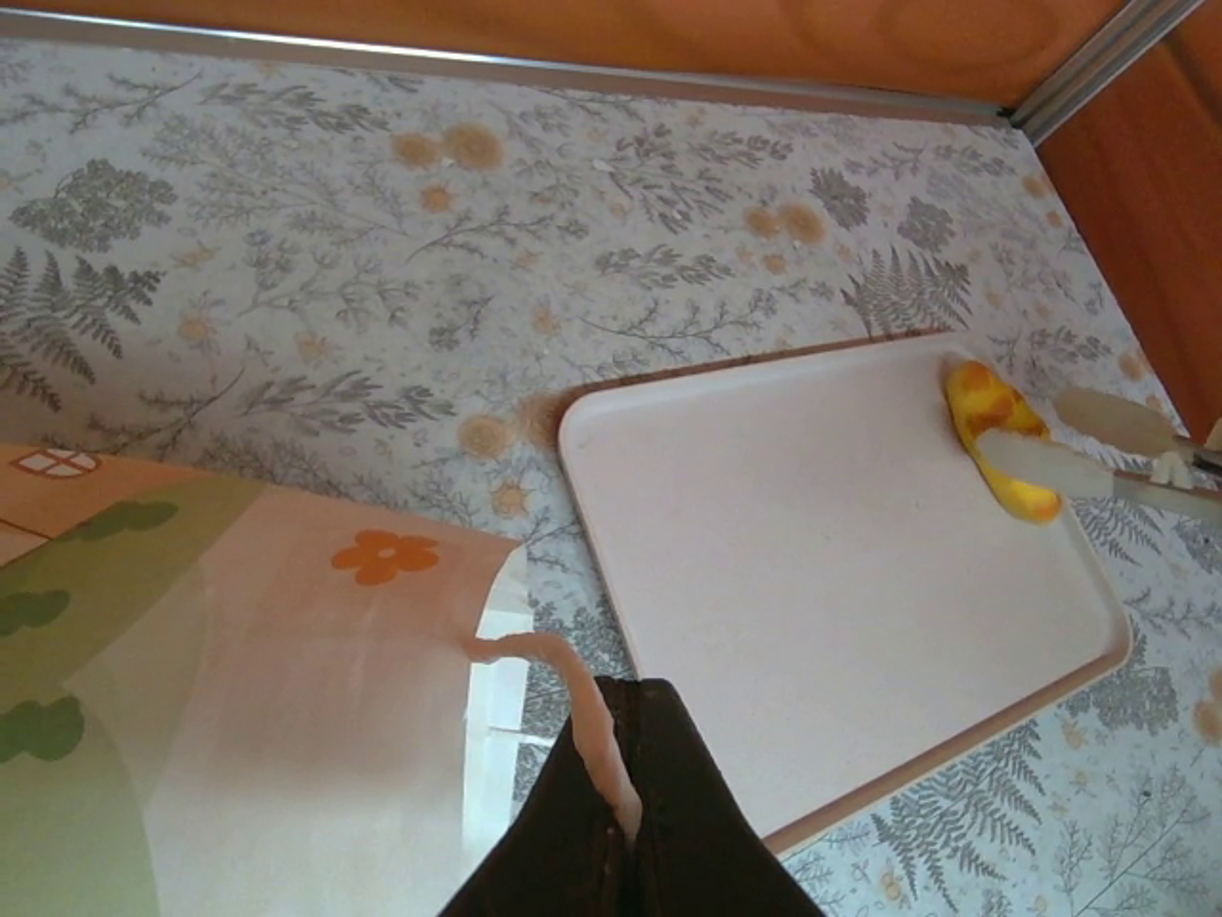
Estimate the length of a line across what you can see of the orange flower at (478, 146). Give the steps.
Actual size ≈ 3.9 cm
Opposite edges: (443, 146), (501, 146)
Size in pixels = 501 − 443 = 58 px
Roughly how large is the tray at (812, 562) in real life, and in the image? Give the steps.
Actual size ≈ 27.5 cm
Opposite edges: (731, 369), (948, 760)
Size in pixels = √((948 − 731)² + (760 − 369)²) = 447 px
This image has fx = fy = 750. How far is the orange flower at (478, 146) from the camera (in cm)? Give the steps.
Depth = focal length × actual size / size in pixels = 750 × 3.9 / 58 = 50.4 cm
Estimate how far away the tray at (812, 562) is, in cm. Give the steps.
Depth = focal length × actual size / size in pixels = 750 × 27.5 / 447 = 46.1 cm
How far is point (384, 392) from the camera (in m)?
0.41
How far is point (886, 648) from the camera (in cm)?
46.0
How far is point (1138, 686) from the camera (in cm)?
52.8
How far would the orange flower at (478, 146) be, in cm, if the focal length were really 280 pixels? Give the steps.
Depth = focal length × actual size / size in pixels = 280 × 3.9 / 58 = 18.8 cm
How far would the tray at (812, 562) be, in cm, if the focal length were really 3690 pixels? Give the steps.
Depth = focal length × actual size / size in pixels = 3690 × 27.5 / 447 = 227.0 cm
